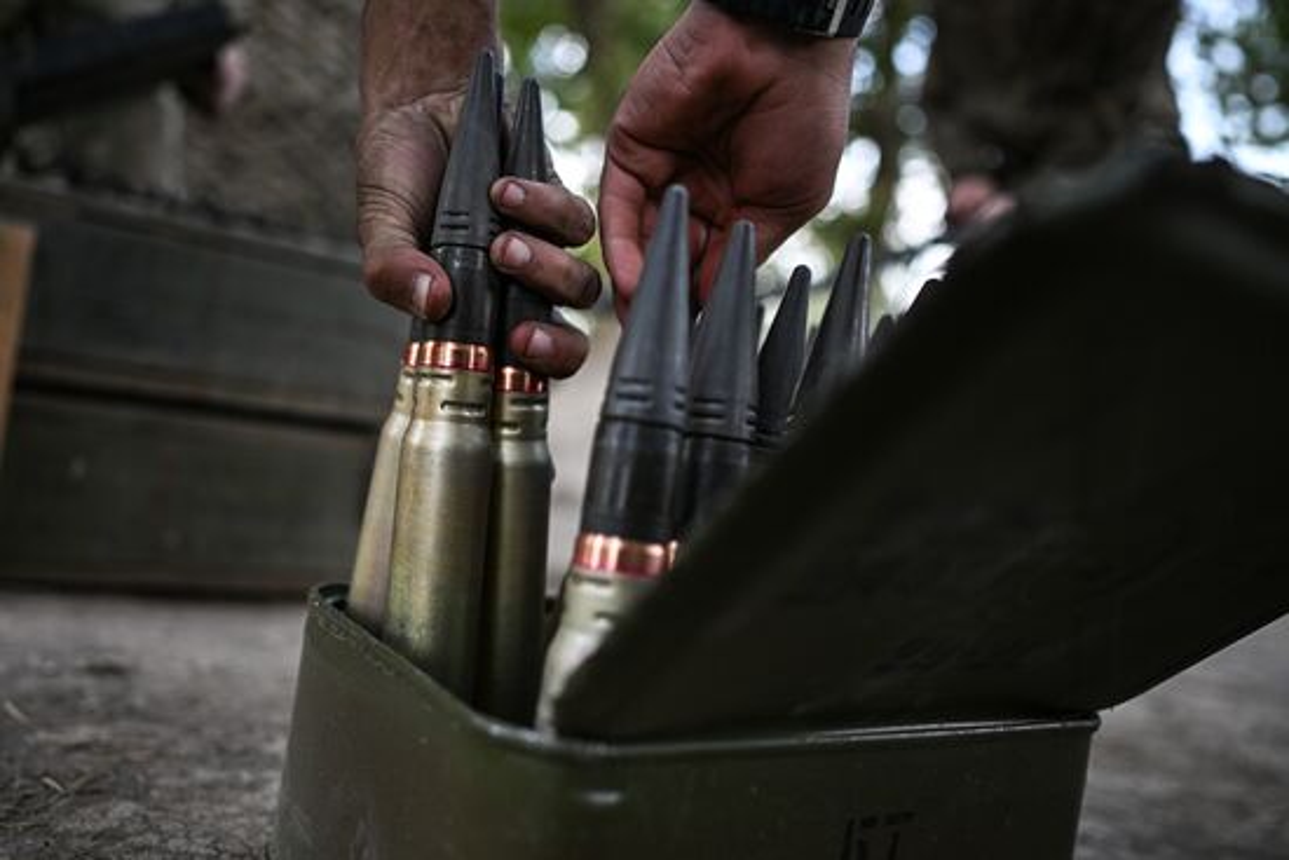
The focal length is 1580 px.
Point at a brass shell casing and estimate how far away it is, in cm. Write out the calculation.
Location: (441, 526)
Opposite edges: (432, 676), (446, 352)
Size in the image = sqrt((446 - 432)^2 + (676 - 352)^2) = 324 px
Real size ≈ 11.5 cm
Depth = focal length * real size / size in the image = 1580 * 11.5 / 324 = 56.1 cm
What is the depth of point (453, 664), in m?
0.556
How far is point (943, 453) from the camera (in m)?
0.423
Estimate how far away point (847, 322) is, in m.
0.613
